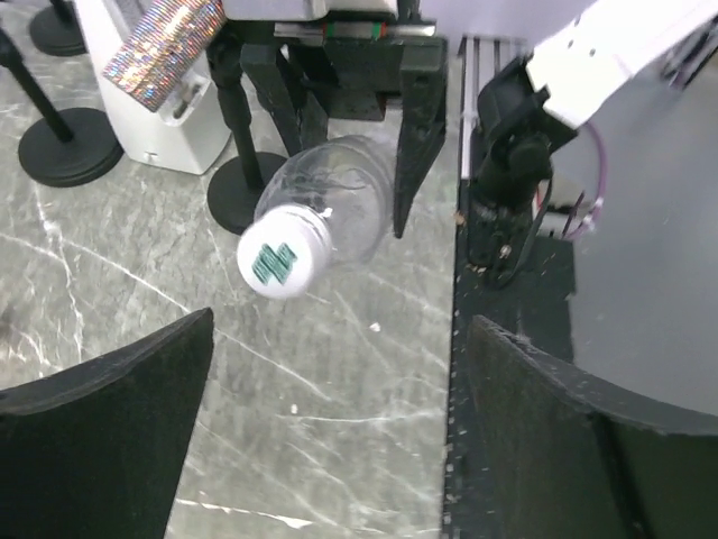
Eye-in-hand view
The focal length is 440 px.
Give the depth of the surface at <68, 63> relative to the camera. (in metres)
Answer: Maybe 0.589 metres.
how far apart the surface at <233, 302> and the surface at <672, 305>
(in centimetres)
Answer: Roughly 44.2 centimetres.
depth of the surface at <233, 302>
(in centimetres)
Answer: It's about 43.0 centimetres away.
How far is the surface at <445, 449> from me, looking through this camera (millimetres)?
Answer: 373 millimetres or so.
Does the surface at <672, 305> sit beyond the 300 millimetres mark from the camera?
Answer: Yep
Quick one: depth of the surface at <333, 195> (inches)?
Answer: That's 7.4 inches.
